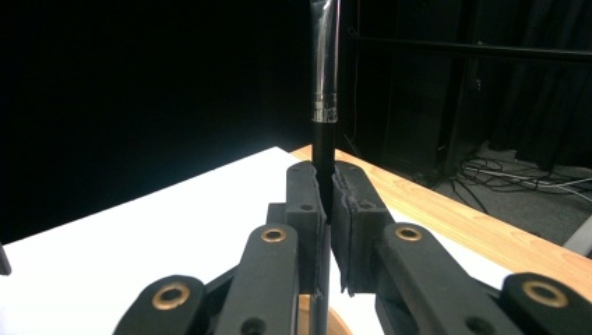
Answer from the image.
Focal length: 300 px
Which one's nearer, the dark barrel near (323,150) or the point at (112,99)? Should be the dark barrel near (323,150).
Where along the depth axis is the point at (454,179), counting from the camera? I'd estimate 63.1 in.
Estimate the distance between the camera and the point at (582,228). I'd estimate 48.0 in.
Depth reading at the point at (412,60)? 53.5 in or so.
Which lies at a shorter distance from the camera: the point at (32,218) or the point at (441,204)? The point at (441,204) is closer.
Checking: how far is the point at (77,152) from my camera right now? I'd estimate 20.8 in.
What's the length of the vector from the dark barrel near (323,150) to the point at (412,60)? My estimate is 57.2 in.
